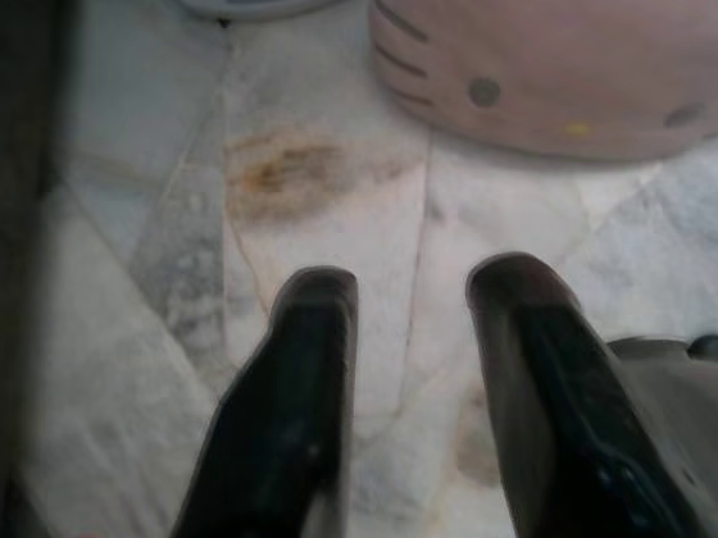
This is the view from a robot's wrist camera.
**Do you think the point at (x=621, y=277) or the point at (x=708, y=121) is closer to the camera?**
point at (x=708, y=121)

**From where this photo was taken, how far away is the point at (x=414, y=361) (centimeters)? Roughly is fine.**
62

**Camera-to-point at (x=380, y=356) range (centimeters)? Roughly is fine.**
63

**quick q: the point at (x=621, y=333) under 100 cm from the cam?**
yes

